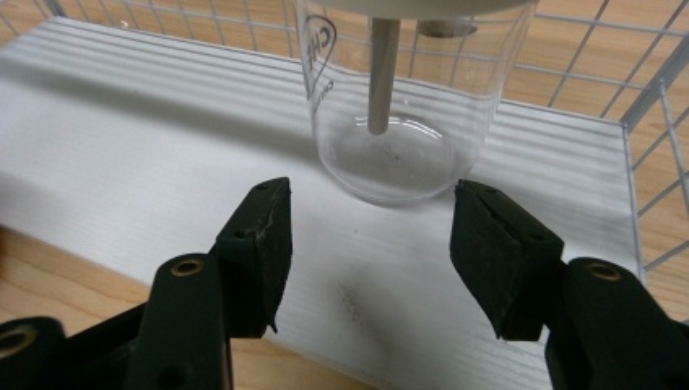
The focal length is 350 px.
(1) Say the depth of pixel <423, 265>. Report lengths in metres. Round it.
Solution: About 0.13 m.
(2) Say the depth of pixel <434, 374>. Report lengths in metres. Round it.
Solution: About 0.11 m from the camera.
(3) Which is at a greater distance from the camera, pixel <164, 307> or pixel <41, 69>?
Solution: The farther one is pixel <41, 69>.
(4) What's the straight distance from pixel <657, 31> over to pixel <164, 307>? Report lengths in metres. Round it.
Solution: That's roughly 0.21 m.
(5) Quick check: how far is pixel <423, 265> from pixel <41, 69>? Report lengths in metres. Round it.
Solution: Around 0.27 m, point to point.
